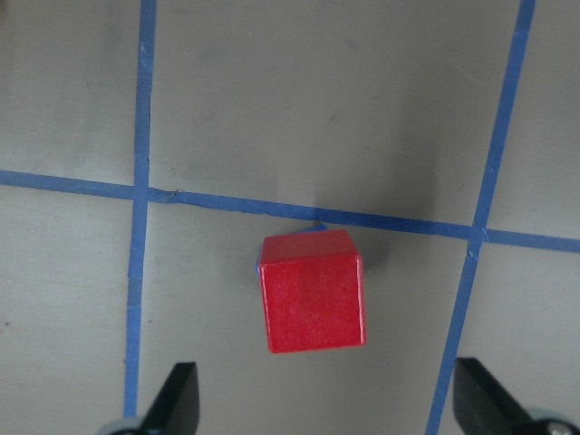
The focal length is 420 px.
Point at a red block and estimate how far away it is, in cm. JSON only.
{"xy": [311, 271], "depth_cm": 20.3}
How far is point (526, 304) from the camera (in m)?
0.31
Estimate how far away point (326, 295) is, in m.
0.21
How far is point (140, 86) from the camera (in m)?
0.27
